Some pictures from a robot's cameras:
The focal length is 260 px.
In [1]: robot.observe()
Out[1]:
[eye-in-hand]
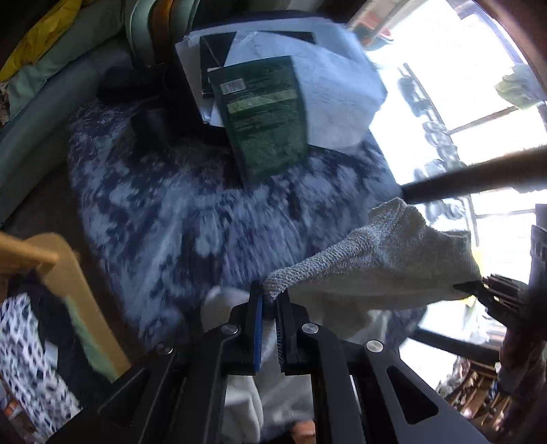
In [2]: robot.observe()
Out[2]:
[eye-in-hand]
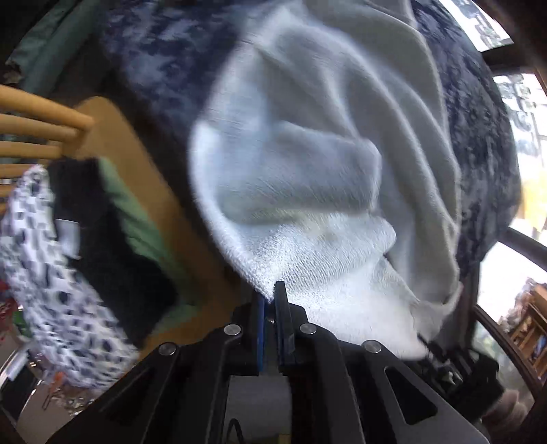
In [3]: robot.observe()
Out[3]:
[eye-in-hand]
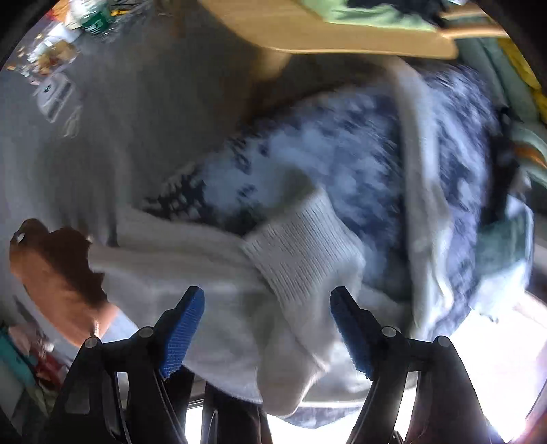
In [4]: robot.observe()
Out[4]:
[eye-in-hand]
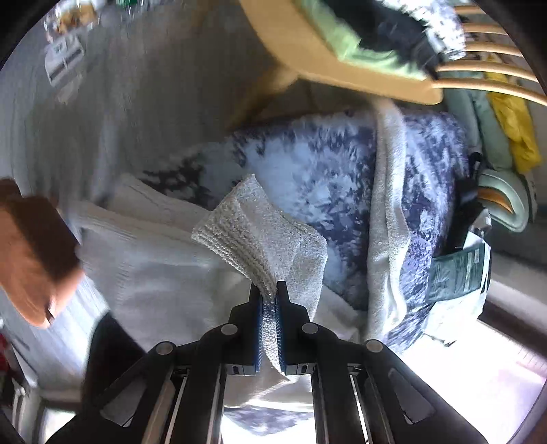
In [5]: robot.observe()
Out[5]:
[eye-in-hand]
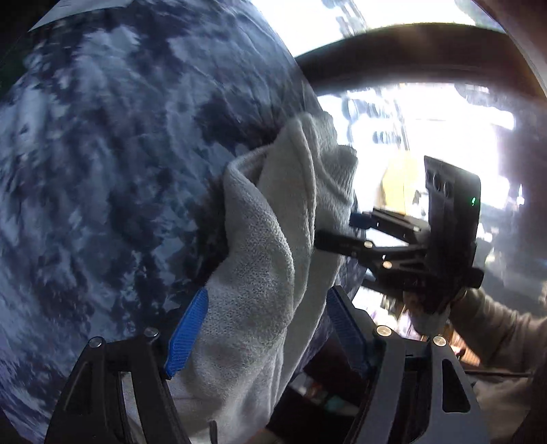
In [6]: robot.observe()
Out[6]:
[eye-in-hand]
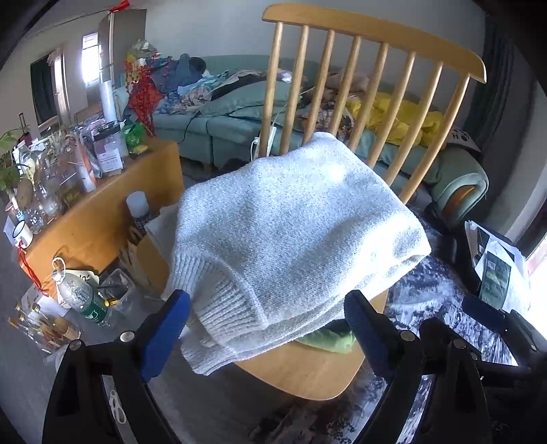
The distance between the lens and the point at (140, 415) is 39 millimeters.
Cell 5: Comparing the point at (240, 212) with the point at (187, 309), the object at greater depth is the point at (240, 212).
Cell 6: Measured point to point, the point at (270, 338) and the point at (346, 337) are 110 millimeters apart.
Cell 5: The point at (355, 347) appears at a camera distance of 72 millimeters.
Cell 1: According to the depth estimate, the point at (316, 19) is 328 millimeters from the camera.
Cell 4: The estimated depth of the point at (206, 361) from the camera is 62 millimeters.
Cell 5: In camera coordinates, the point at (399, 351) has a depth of 61 millimeters.
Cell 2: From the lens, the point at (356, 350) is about 69 millimeters away.
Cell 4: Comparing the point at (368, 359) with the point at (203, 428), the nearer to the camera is the point at (203, 428).
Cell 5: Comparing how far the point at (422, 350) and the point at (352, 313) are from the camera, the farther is the point at (352, 313).
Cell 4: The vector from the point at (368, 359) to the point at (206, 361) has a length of 46 millimeters.
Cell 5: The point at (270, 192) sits 160 millimeters from the camera.
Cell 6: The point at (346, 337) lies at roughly 282 millimeters from the camera.
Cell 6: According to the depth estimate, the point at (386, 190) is 269 millimeters from the camera.
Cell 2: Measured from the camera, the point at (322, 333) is 74 millimeters away.
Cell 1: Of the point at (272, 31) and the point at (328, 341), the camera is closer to the point at (328, 341).
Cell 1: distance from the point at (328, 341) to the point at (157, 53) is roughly 509 millimeters
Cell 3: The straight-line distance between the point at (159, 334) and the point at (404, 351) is 79 millimeters.
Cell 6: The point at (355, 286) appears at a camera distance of 207 millimeters.
